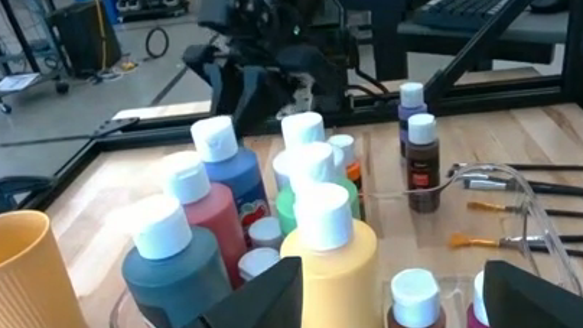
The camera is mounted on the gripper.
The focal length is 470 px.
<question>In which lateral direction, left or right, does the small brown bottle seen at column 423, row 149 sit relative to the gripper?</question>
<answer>right</answer>
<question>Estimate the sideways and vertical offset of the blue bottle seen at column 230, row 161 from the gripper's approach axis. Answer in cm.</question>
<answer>9.4 to the left / 3.1 down</answer>
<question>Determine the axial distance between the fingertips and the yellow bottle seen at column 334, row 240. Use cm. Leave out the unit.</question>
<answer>10.5</answer>
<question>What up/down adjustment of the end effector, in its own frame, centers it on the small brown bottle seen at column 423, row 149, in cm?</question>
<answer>5.7 down</answer>
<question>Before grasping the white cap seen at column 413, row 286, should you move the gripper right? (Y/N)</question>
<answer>Y</answer>
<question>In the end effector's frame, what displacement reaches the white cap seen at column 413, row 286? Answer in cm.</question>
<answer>2.3 to the right / 7.9 down / 12.8 forward</answer>
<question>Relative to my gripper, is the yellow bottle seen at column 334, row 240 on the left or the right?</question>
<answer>left</answer>
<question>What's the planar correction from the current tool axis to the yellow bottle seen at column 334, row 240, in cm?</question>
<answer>1.9 to the left / 4.0 down</answer>
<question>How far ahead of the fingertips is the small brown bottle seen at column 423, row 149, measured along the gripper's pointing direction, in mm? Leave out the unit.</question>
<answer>348</answer>
